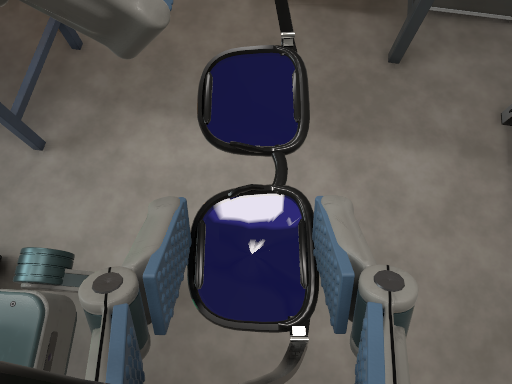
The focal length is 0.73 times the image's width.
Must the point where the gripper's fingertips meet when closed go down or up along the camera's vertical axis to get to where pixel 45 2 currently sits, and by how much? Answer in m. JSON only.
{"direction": "up", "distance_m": 0.074}

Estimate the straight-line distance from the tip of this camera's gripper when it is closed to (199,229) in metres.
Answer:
0.03

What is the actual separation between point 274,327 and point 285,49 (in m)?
0.12

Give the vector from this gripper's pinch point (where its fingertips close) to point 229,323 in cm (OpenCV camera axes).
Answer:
(-0.8, 3.0, 0.3)

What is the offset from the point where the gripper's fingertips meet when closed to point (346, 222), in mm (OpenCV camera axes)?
(31, -8, -12)

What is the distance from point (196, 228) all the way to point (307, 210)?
4.5 centimetres

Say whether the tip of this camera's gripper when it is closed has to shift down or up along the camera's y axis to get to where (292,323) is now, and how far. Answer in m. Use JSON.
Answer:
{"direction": "down", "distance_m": 0.029}

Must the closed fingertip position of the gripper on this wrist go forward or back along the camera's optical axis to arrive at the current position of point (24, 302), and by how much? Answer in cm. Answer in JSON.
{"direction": "forward", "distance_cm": 43.8}

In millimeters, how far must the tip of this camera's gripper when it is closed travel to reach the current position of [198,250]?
25

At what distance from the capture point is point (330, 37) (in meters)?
1.24

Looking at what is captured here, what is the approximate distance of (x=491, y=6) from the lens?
1.23 metres

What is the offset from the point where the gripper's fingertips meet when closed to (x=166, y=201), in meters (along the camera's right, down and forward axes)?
(-0.030, -0.015, 0.000)

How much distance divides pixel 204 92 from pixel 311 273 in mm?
95

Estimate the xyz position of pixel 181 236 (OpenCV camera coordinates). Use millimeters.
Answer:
(-26, 16, 132)

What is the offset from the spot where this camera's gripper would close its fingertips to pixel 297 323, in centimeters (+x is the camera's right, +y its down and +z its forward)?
(1.7, 2.9, 0.2)

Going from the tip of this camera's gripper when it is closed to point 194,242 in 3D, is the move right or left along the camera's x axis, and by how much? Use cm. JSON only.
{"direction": "left", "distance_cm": 2.3}

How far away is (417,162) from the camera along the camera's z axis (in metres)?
1.09

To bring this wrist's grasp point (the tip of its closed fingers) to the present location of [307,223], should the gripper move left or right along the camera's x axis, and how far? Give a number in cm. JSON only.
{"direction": "right", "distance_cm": 2.2}

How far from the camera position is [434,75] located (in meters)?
1.19

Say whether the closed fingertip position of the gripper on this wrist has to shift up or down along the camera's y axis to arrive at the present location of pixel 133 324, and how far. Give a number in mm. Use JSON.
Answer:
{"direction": "down", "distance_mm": 17}
